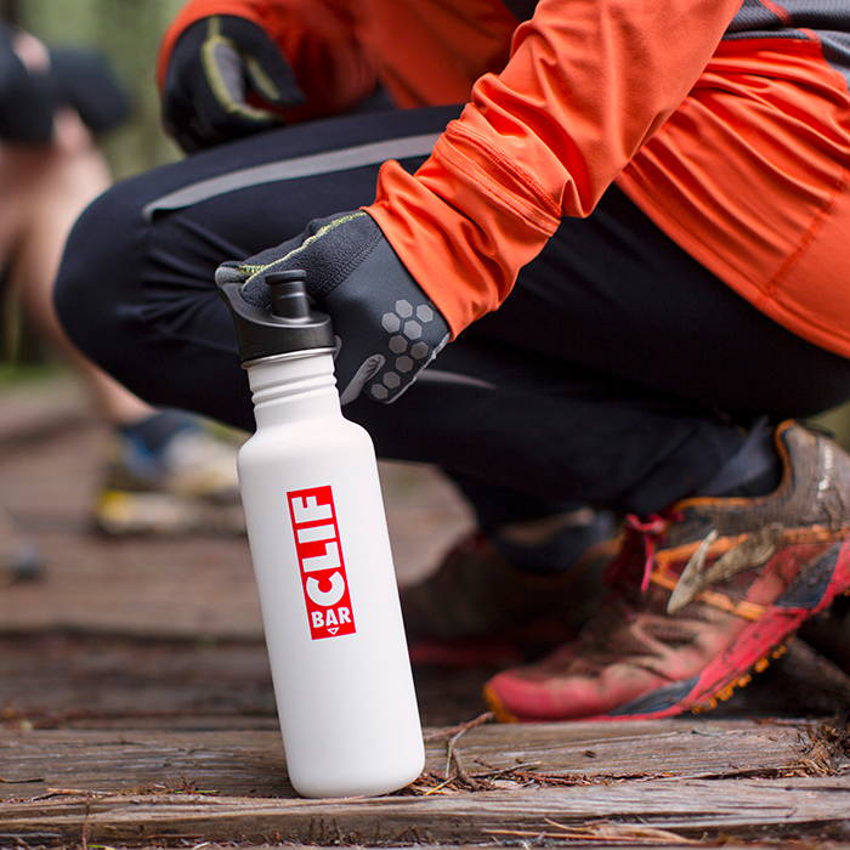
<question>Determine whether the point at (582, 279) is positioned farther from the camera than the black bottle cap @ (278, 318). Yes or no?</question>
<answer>yes</answer>
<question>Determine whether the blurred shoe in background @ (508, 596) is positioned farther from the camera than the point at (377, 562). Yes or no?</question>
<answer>yes</answer>
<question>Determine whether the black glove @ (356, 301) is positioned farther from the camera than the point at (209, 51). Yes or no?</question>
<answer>no</answer>
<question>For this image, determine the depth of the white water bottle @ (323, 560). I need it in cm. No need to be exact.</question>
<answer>78 centimeters</answer>
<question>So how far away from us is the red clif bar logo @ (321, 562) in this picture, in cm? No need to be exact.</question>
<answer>78 centimeters</answer>
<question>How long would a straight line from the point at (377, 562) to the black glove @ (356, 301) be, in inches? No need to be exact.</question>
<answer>5 inches</answer>
